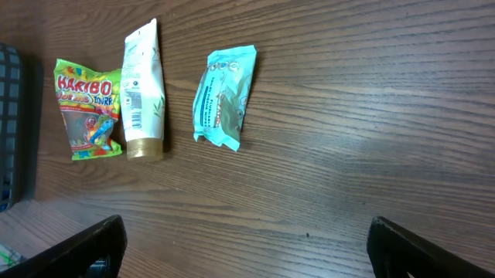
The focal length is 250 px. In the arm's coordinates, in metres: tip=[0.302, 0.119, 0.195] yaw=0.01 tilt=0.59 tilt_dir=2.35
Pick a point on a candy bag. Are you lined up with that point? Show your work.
Candy bag: at (87, 88)
Spot straight below the gripper: (324, 166)
Error right in the picture ~ -0.383 m
Error up in the picture ~ 0.112 m
Picture right, in the arm's axes = (cos(yaw), sin(yaw)) = (cos(0.01), sin(0.01)) = (1.000, 0.010)
Picture up, in the arm's axes = (-sin(yaw), cos(yaw)) = (-0.010, 1.000)
Move = error right * picture right + error up * picture up = -0.383 * (1.000, 0.010) + 0.112 * (-0.010, 1.000) = (-0.384, 0.108) m
New position = tip + move = (0.302, 0.119) + (-0.384, 0.108) = (-0.082, 0.227) m
Distance to move = sqrt((-0.384)**2 + 0.108**2) = 0.399 m
Lined up (within 0.02 m)? 0.399 >= 0.02, so no
